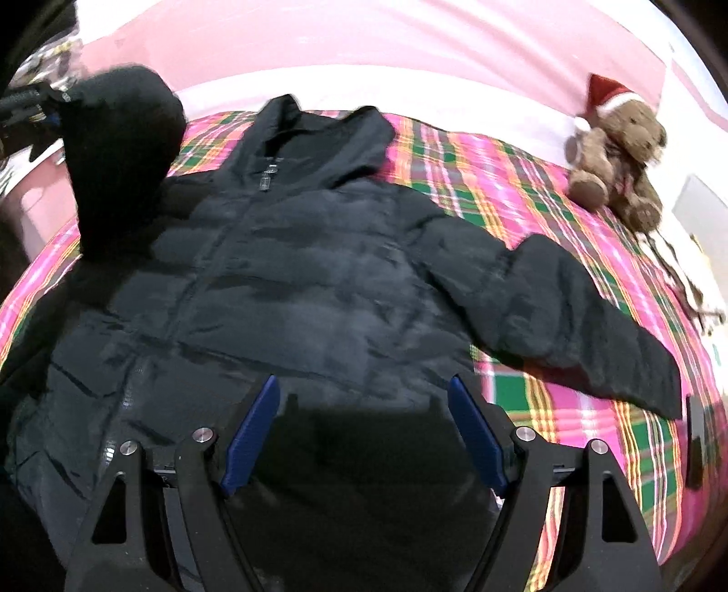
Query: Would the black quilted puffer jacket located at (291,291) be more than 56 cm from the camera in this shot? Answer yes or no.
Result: no
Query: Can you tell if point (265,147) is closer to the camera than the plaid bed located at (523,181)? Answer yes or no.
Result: yes
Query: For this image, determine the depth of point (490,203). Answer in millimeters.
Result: Around 427 mm.
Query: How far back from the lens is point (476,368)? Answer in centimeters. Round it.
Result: 23 cm from the camera.
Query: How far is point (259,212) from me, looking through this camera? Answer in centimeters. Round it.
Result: I'd say 30 cm.
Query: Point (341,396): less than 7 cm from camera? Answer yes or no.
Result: no
